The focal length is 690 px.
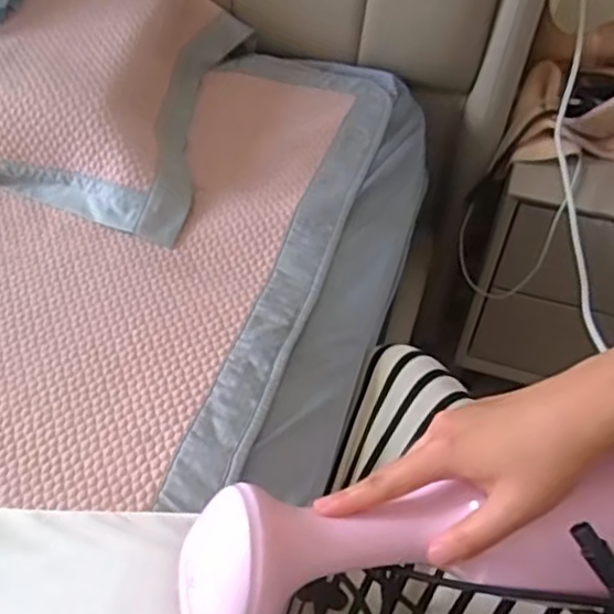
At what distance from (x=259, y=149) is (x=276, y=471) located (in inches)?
16.24

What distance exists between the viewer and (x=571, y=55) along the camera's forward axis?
0.927 meters

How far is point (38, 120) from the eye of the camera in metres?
0.703

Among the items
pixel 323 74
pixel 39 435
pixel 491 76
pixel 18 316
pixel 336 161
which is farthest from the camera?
pixel 491 76

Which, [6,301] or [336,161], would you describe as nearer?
[6,301]

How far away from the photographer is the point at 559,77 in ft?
3.021

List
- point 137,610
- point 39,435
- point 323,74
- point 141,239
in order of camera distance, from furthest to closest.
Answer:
point 323,74 > point 141,239 > point 39,435 > point 137,610

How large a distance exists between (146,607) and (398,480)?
199 millimetres

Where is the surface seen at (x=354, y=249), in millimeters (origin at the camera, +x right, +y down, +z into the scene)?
(46, -58, 740)

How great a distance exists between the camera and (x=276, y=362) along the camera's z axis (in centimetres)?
60.2

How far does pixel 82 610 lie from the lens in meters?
0.440

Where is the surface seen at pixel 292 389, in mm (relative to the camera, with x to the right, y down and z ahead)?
(-15, 72, 598)

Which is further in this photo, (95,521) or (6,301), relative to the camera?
(6,301)

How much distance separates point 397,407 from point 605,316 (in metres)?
0.486

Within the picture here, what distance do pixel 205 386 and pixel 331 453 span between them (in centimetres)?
12.0

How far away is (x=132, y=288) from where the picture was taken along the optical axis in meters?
0.657

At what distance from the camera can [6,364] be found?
580 mm

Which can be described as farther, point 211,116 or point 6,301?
point 211,116

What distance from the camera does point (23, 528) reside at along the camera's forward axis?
0.470 meters

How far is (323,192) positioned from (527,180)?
0.296m

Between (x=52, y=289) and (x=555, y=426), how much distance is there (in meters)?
0.470

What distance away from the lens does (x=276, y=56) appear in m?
0.921

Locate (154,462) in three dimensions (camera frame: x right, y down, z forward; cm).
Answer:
(-12.0, 12.2, 52.6)
